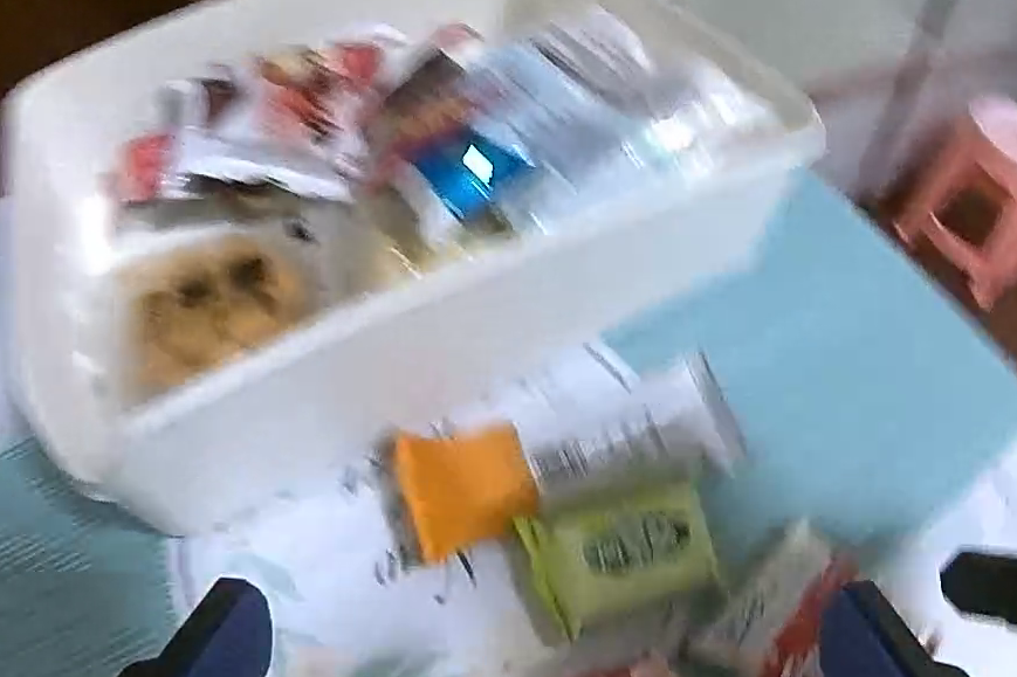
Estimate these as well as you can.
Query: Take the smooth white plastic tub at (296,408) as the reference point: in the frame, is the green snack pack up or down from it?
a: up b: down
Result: b
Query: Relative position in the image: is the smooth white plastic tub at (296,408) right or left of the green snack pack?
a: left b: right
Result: a
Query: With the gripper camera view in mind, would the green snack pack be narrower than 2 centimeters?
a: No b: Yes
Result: a
